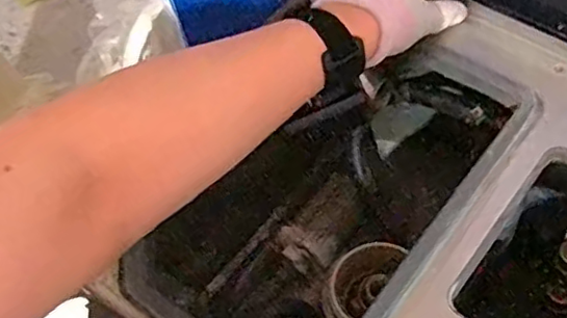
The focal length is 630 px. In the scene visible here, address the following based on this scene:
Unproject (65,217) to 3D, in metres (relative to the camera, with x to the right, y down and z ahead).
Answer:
(-0.102, 0.030, 0.319)

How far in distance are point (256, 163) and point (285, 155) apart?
0.093 ft

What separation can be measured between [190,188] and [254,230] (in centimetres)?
25.2

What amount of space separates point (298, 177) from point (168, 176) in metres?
0.27

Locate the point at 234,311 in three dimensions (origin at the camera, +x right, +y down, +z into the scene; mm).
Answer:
(-46, 151, 616)

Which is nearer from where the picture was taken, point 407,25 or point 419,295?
point 419,295

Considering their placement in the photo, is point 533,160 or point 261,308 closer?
point 533,160

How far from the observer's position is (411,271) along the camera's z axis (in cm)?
39.7

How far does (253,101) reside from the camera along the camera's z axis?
0.40 meters

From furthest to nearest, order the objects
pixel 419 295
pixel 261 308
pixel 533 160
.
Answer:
pixel 261 308, pixel 533 160, pixel 419 295

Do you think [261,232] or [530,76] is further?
[261,232]

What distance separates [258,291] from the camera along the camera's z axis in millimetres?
620

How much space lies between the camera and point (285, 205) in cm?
63.6

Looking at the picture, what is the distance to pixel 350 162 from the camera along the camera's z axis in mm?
634

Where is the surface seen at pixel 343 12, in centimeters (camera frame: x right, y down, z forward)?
(4.4, -9.7, 44.3)

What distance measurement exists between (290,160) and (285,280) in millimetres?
119

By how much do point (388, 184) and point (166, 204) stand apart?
11.81 inches

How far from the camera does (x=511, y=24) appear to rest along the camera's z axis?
0.52 metres

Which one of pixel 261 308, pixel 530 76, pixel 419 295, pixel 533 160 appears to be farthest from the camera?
pixel 261 308

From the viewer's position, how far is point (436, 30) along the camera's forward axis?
500 millimetres

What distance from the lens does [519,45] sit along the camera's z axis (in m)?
0.50

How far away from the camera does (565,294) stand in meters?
0.48

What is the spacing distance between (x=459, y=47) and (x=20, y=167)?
0.33 metres
